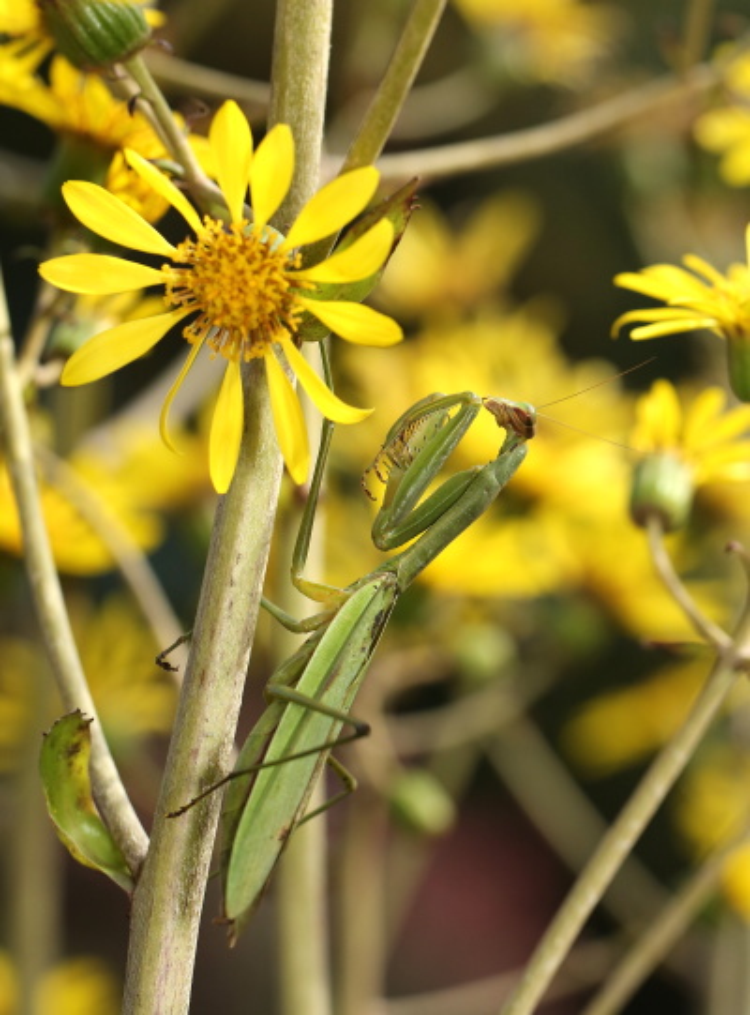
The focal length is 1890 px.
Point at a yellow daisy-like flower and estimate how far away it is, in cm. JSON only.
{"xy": [235, 286], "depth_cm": 24.6}
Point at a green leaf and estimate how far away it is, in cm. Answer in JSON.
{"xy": [77, 800], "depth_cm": 23.8}
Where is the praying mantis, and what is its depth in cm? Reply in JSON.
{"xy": [349, 633], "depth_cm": 26.5}
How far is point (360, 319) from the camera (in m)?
0.234
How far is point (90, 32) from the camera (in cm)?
25.5
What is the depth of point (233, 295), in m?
0.246
